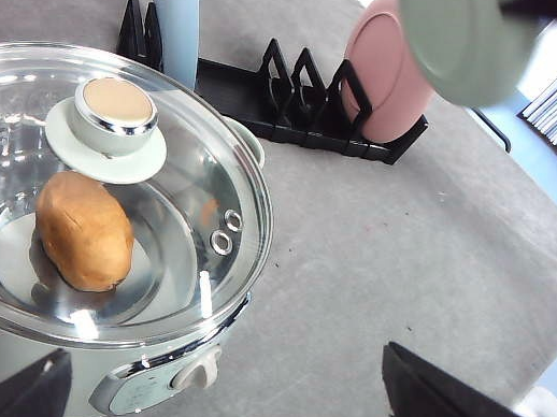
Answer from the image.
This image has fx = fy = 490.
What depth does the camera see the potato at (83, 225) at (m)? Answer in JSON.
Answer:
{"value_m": 0.331}
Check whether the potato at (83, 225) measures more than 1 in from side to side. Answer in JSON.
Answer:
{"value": true}
